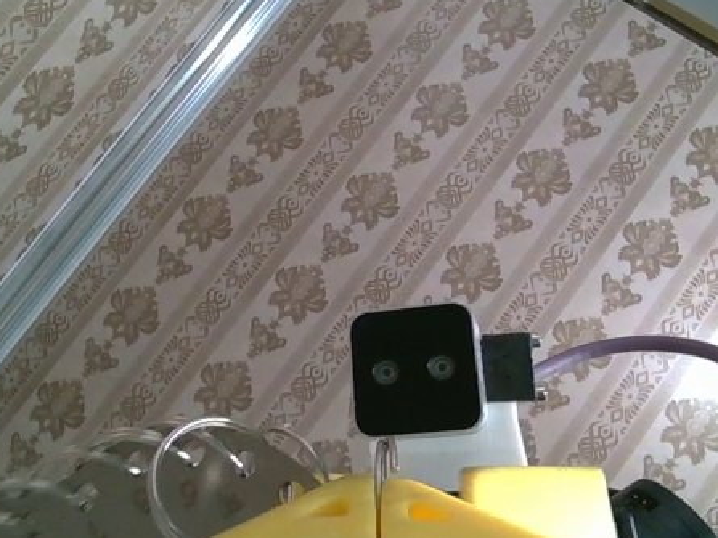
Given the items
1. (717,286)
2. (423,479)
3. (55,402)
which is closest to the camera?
(423,479)

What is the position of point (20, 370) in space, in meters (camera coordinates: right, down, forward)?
(-0.394, 0.118, 0.726)

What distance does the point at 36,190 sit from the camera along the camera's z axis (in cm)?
67.2

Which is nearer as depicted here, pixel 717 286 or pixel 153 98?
pixel 717 286

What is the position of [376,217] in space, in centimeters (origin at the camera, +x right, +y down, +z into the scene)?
(2.0, -5.8, 71.6)

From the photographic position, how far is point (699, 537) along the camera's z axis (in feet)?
0.733

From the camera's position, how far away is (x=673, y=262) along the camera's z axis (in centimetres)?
67.3

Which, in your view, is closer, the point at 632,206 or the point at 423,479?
the point at 423,479

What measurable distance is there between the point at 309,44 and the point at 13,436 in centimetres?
57.5

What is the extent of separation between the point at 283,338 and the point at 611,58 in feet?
1.627

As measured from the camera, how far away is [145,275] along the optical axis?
0.731 meters

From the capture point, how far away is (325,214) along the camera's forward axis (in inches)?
28.45

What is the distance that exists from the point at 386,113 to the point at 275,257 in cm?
21.4

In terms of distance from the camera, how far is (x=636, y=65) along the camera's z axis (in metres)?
0.718

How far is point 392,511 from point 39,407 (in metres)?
0.748

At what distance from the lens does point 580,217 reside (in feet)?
2.271

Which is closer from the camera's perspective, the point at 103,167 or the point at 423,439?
the point at 423,439

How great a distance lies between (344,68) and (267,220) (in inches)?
8.14

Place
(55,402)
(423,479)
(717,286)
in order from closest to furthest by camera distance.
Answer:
(423,479), (717,286), (55,402)

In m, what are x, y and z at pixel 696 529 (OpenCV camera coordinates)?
(0.125, 0.096, 0.227)

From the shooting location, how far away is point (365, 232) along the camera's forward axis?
714mm

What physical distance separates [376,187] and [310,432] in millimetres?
285

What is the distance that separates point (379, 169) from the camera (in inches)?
28.59
